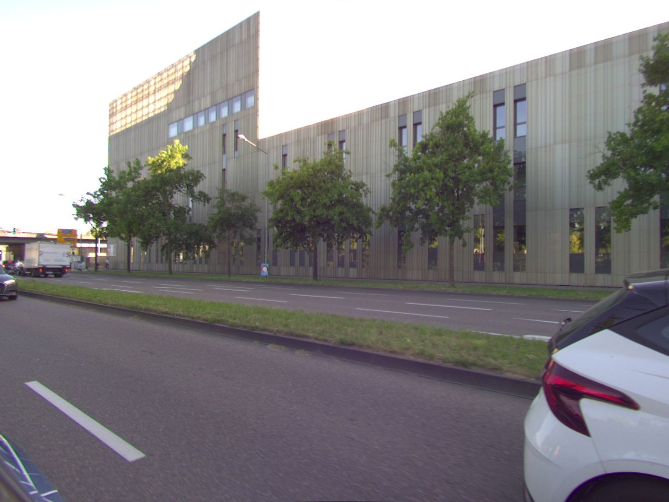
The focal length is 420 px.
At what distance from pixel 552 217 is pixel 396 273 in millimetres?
11536

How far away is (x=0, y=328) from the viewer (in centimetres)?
933

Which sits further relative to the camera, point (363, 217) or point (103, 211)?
point (103, 211)

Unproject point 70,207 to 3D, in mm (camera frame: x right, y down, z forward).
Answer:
(-31801, -5077, 51250)

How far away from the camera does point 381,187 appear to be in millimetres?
32832

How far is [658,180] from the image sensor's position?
14.4m

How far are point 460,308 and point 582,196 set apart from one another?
1525 centimetres

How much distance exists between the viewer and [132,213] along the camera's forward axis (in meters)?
38.9

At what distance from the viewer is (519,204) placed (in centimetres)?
2571

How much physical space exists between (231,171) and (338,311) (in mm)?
38615

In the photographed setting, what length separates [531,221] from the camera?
82.6 feet

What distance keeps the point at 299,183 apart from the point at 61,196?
46.7m

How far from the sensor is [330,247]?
32.1 metres

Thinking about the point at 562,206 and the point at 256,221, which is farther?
the point at 256,221

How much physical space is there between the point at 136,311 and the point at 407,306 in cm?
801

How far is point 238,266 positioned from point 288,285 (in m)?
19.0

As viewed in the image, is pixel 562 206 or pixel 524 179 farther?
pixel 524 179

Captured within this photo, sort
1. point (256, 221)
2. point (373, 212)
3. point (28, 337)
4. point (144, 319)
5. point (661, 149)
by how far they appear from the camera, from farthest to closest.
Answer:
point (256, 221), point (373, 212), point (661, 149), point (144, 319), point (28, 337)

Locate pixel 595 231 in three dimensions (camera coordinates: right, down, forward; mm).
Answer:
(14583, -1079, 22865)

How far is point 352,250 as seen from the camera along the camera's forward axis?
3486 cm

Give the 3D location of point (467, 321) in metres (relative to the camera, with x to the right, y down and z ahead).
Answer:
(3.07, 1.58, 9.52)

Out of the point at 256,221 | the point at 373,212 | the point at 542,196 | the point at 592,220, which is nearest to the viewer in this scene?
the point at 592,220

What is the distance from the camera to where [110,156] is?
6979cm
